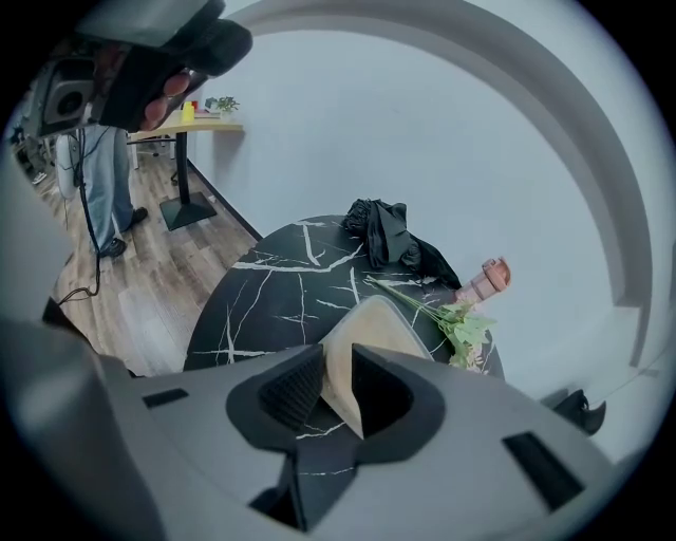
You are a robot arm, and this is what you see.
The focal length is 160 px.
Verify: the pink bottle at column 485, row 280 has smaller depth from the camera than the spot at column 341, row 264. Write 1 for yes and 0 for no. 0
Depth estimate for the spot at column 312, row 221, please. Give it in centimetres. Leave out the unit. 31.8
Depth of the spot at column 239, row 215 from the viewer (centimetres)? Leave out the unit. 110.7
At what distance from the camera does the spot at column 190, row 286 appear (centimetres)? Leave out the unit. 71.6
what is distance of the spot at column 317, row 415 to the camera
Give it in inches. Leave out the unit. 5.2
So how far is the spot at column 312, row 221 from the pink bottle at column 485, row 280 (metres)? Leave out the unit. 0.484
